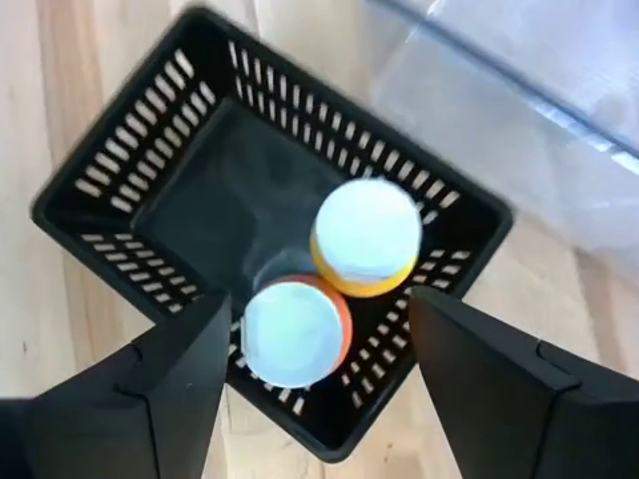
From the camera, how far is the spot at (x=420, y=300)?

101mm

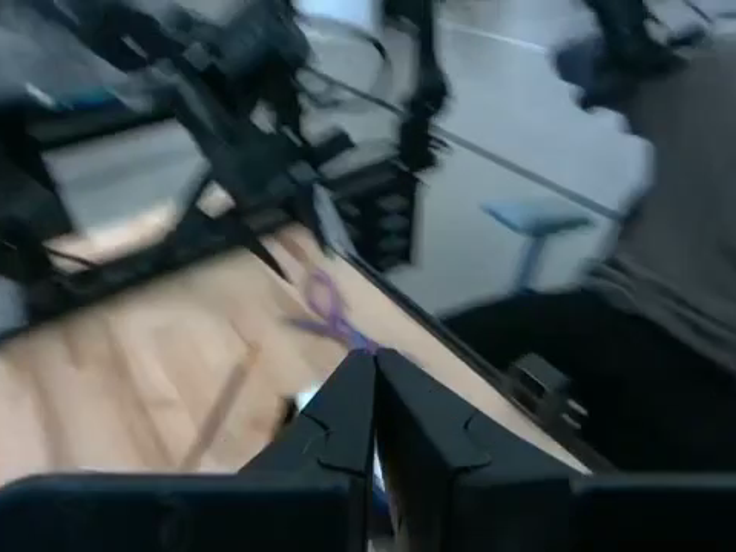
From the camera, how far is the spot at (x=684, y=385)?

727mm

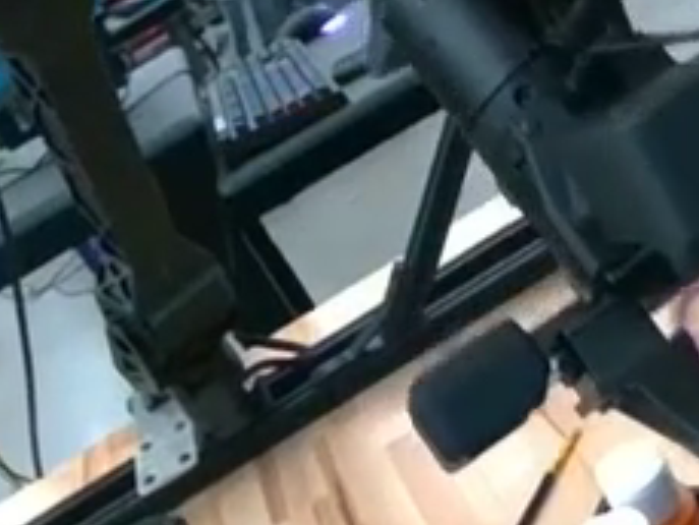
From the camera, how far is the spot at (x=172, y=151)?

1159mm

